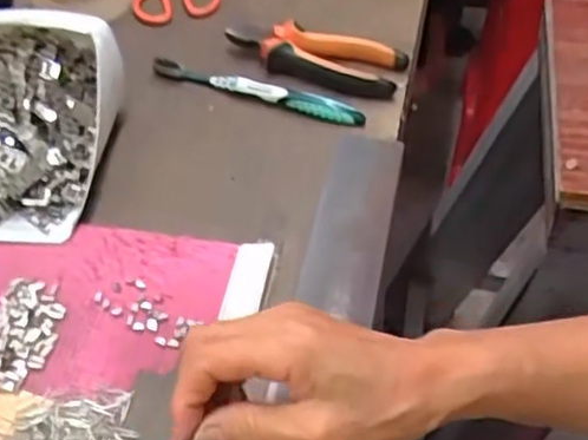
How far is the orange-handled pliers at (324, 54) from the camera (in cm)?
63.1
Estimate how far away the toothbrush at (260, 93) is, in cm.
61.0
